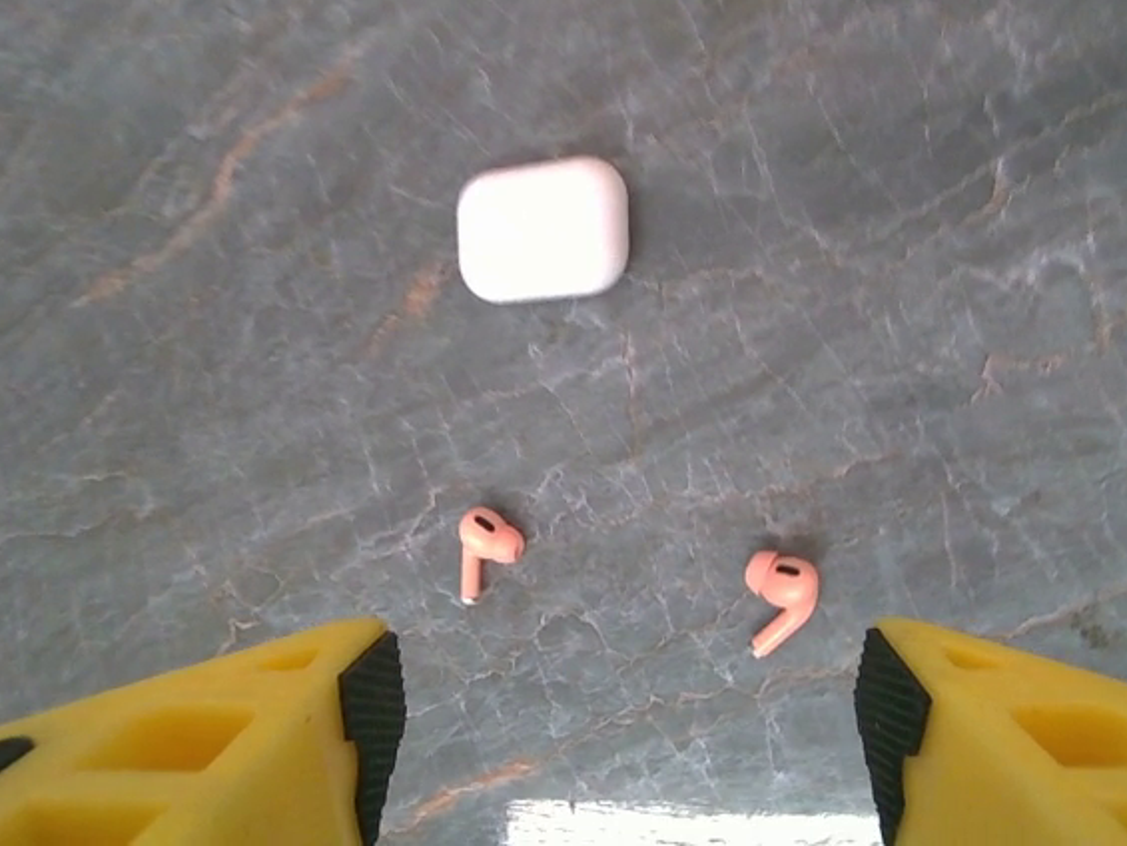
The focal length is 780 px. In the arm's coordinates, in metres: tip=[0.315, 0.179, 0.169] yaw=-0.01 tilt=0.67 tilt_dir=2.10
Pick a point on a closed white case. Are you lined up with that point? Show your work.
Closed white case: pixel (543, 228)
Going straight down, the gripper lands at: (817, 528)
Error right in the image ~ -0.079 m
Error up in the image ~ 0.094 m
Image right, in the arm's axes = (cos(yaw), sin(yaw)) = (cos(-0.01), sin(-0.01)) = (1.000, -0.010)
Image up, in the arm's axes = (-sin(yaw), cos(yaw)) = (0.010, 1.000)
Move = error right * image right + error up * image up = -0.079 * (1.000, -0.010) + 0.094 * (0.010, 1.000) = (-0.078, 0.095) m
Target = tip + move = (0.315, 0.179) + (-0.078, 0.095) = (0.237, 0.274) m
Distance to move = sqrt((-0.078)**2 + 0.095**2) = 0.123 m
Lined up (within 0.02 m)? 0.123 >= 0.02, so no
